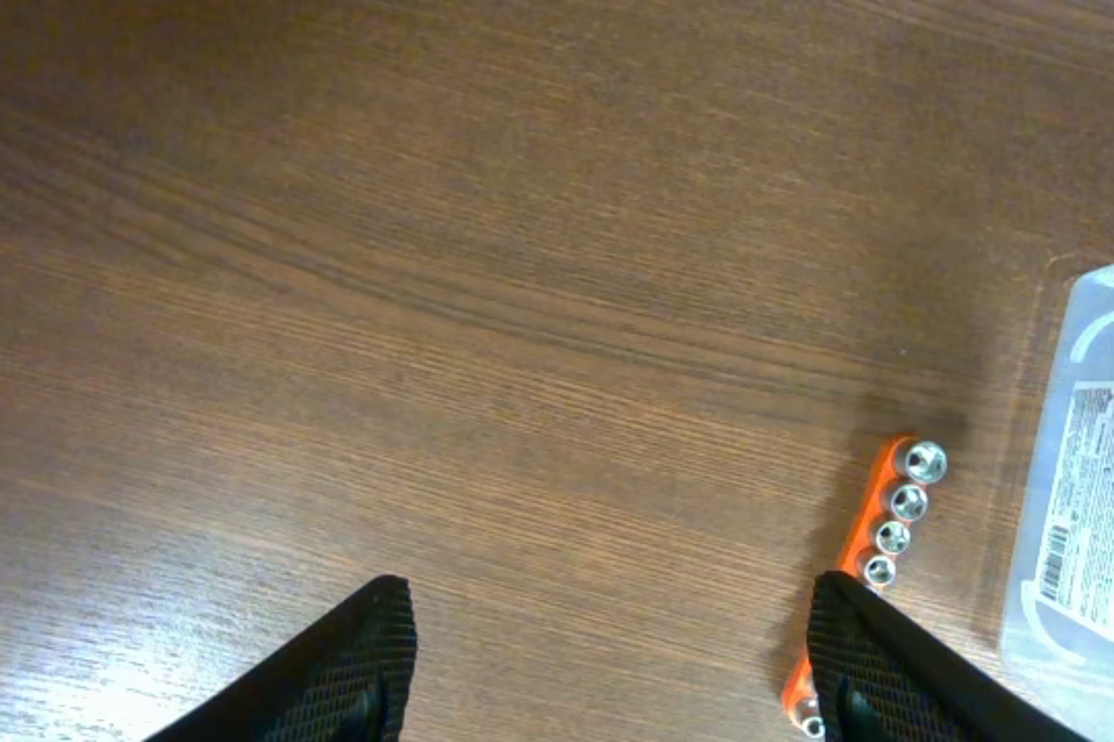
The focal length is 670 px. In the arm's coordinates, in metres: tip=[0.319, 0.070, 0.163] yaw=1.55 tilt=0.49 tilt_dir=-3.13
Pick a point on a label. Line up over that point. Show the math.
Label: at (1106, 555)
Spot straight below the gripper: (619, 472)
Error right in the picture ≈ 0.168 m
Error up in the picture ≈ -0.022 m
Picture right, in the arm's axes = (cos(yaw), sin(yaw)) = (cos(1.55), sin(1.55)) = (0.021, 1.000)
Picture up, in the arm's axes = (-sin(yaw), cos(yaw)) = (-1.000, 0.021)
Move = error right × picture right + error up × picture up = 0.168 × (0.021, 1.000) + (-0.022) × (-1.000, 0.021) = (0.026, 0.168) m
New position = tip + move = (0.319, 0.070) + (0.026, 0.168) = (0.345, 0.238) m
Distance to move = √(0.026² + 0.168²) = 0.170 m
Already lined up (within 0.02 m)? 0.170 ≥ 0.02, so no
